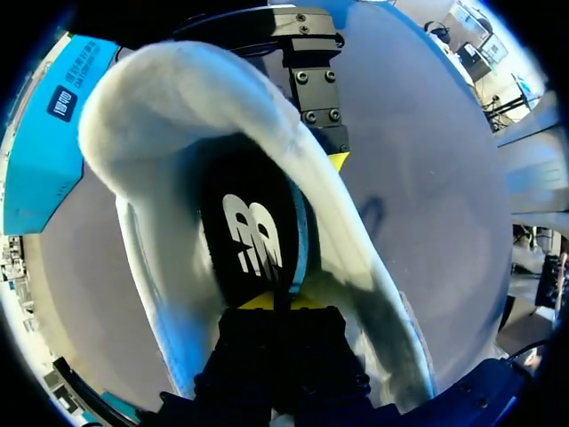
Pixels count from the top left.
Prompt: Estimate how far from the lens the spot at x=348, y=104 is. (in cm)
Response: 13.8 cm.

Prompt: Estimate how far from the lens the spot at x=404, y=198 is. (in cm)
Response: 13.7 cm.

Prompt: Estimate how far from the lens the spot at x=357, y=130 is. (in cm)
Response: 13.7 cm.

